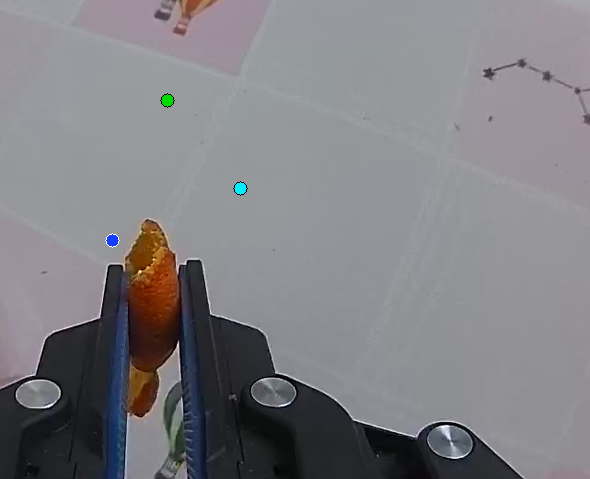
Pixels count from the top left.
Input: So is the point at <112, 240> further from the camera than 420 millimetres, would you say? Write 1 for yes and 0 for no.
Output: 0
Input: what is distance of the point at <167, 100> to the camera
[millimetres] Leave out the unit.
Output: 227
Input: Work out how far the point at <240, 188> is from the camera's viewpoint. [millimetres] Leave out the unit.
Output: 217
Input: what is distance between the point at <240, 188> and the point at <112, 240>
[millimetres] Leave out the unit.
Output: 55
